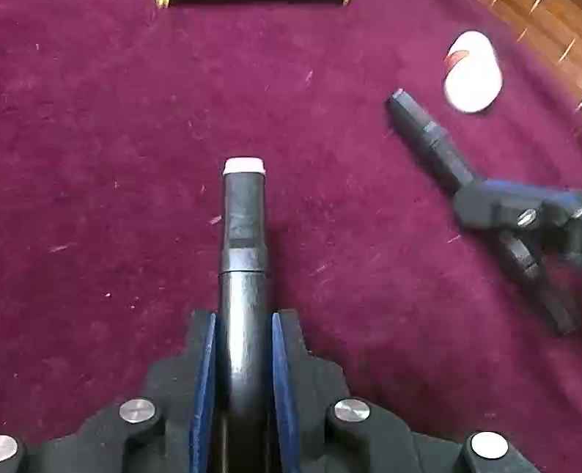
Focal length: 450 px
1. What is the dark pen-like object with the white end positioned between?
It is between the two fingers of the gripper at the bottom of the photo.
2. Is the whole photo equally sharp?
No, the objects on the right side look blurrier than the middle of the photo.
3. Give me the range from the camera to the point at [373, 147]. (Unit: millimetres) A rough figure will do.
around 225 mm
4. Which is closest to the camera between the point at [460, 420] and the spot near [243, 254]?
the spot near [243, 254]
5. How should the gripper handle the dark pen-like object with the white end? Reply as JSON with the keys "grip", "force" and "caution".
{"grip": "close the fingers on both sides of the barrel", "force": "gentle but firm", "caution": "keep it from rolling or slipping"}
6. Give an estimate of the distance between the spot near [243, 254] and the point at [32, 310]. (Unit: millimetres) A rough figure will do.
around 76 mm
